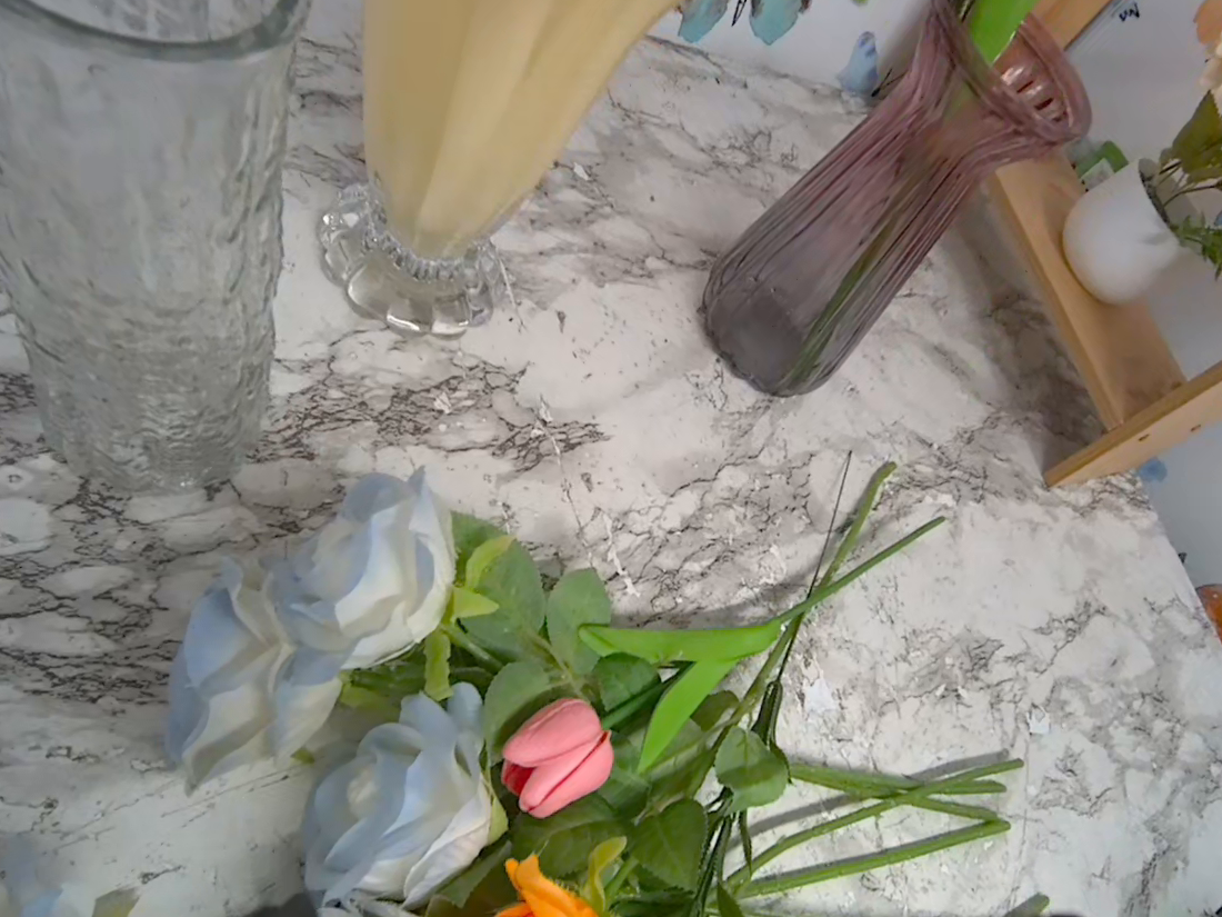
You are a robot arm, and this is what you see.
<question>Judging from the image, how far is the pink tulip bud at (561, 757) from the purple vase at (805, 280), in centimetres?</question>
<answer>27 centimetres</answer>
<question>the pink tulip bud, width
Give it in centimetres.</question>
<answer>4 centimetres</answer>
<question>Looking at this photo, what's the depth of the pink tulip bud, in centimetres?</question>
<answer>27 centimetres</answer>
